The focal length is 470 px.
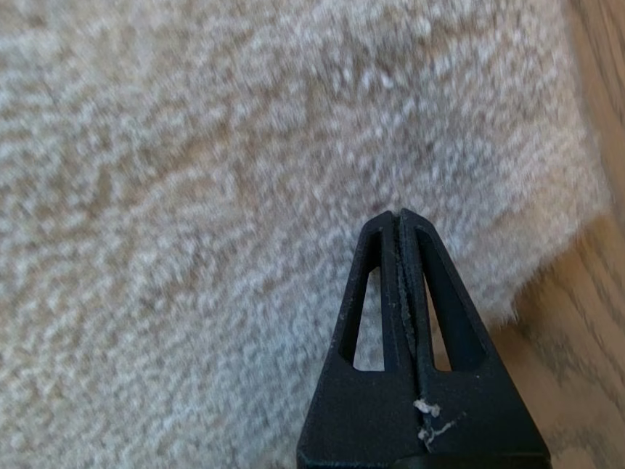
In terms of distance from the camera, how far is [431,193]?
0.125 m

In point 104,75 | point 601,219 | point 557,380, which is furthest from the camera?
point 557,380

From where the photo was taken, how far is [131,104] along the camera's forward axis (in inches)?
4.20

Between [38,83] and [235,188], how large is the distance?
0.045 m

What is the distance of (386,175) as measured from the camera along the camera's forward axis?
121 millimetres

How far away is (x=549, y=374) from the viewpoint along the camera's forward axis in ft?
0.640

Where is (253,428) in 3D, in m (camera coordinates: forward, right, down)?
(0.137, -0.017, 0.057)

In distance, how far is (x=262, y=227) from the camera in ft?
0.394

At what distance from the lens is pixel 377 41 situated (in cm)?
11.1

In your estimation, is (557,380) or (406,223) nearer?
(406,223)

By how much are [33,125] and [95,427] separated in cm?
7.9

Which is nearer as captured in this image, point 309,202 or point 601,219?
point 309,202

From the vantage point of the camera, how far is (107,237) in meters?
0.114

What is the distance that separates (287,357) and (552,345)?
0.123 metres

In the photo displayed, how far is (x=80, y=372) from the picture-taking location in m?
0.124

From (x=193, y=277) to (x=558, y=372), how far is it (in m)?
0.165

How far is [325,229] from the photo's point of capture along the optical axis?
123mm

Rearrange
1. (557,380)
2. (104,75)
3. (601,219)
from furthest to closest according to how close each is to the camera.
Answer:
(557,380), (601,219), (104,75)

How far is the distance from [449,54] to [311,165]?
44 millimetres

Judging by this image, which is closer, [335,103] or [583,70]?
[335,103]

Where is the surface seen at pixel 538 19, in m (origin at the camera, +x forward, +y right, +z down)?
(0.119, 0.059, -0.056)

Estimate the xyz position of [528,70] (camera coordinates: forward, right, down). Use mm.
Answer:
(122, 57, -44)

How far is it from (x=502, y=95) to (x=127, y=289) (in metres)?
0.108
